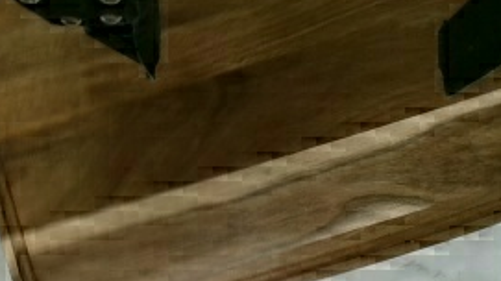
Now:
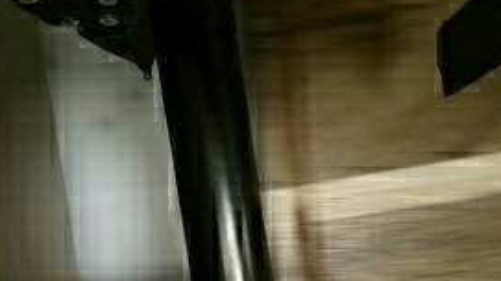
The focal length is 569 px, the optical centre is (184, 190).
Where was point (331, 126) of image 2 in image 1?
[33, 203]
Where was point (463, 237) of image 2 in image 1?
[110, 251]
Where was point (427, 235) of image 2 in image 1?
[91, 253]
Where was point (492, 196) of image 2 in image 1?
[123, 227]
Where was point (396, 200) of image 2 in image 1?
[72, 236]
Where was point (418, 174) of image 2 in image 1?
[81, 221]
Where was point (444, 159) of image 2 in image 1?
[94, 212]
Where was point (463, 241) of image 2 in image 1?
[110, 253]
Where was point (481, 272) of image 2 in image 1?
[123, 268]
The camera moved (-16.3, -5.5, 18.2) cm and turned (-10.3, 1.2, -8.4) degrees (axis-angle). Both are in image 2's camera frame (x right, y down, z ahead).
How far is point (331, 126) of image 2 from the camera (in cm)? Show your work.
In image 1: (33, 203)
Lens distortion: small
Corrected for the turn = (33, 203) rotated by (10.3, -1.2, 8.4) degrees = (25, 76)
Disparity in x = 25 − 331 = -306 px
Pixels from centre = 25 − 184 = -159 px
Depth = (focal length × move right − pixels from centre × move ahead) ÷ disparity = (569 × (-16.3) − (-159) × 18.2) ÷ (-306) = (-9274.7 − (-2893.8)) ÷ (-306) = -6380.9 ÷ (-306) = 20.9 cm
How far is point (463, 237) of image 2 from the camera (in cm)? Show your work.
In image 1: (110, 251)
Lens distortion: small
Corrected for the turn = (110, 251) rotated by (10.3, -1.2, 8.4) degrees = (97, 136)
Disparity in x = 97 − 463 = -366 px
Pixels from centre = 97 − 184 = -87 px
Depth = (focal length × move right − pixels from centre × move ahead) ÷ disparity = (569 × (-16.3) − (-87) × 18.2) ÷ (-366) = (-9274.7 − (-1583.4)) ÷ (-366) = -7691.3 ÷ (-366) = 21.0 cm
